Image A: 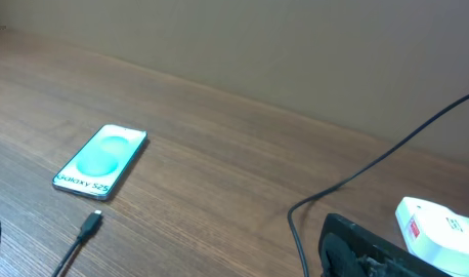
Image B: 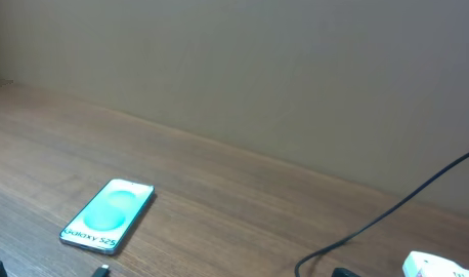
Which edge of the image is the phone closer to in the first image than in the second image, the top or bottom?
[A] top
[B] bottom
[A] top
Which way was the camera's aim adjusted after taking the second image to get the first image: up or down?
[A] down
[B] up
[A] down
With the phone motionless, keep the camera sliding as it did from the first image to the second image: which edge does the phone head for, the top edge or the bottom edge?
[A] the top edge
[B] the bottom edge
[B] the bottom edge
